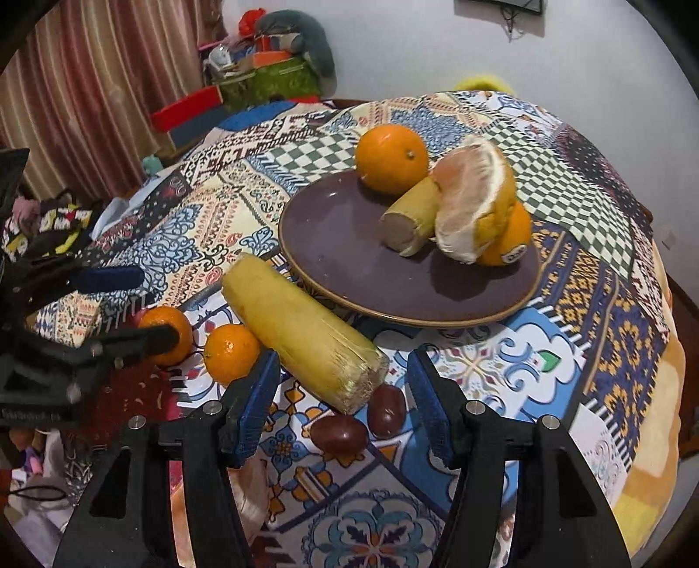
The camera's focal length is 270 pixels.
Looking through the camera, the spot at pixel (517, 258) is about 0.144 meters away.
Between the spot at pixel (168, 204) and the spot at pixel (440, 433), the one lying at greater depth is the spot at pixel (168, 204).
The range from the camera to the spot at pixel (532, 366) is 0.120 meters.
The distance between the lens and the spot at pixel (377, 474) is 0.101 meters.
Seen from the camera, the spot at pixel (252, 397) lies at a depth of 0.082 meters.
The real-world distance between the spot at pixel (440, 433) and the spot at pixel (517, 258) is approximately 0.126 meters.
